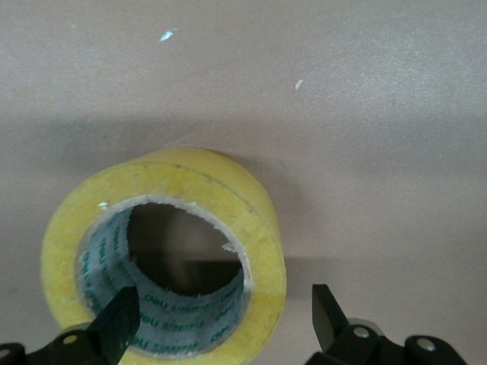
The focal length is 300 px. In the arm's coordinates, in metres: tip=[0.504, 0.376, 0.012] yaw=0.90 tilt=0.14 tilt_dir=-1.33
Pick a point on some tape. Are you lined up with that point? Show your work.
Tape: pixel (224, 326)
Spot straight below the gripper: (226, 287)
Offset right in the picture ≈ 0.001 m
Offset up in the picture ≈ -0.007 m
Picture right, in the arm's axes = (cos(yaw), sin(yaw)) = (cos(0.90), sin(0.90)) = (0.622, 0.783)
Picture up, in the arm's axes = (-sin(yaw), cos(yaw)) = (-0.783, 0.622)
Move = offset right * picture right + offset up * picture up = 0.001 * (0.622, 0.783) + (-0.007) * (-0.783, 0.622) = (0.006, -0.004) m
Goal = tip + move = (0.504, 0.376) + (0.006, -0.004) = (0.510, 0.372) m
Distance to move = sqrt(0.006^2 + (-0.004)^2) = 0.007 m
Lined up (within 0.02 m)? 0.007 < 0.02, so yes
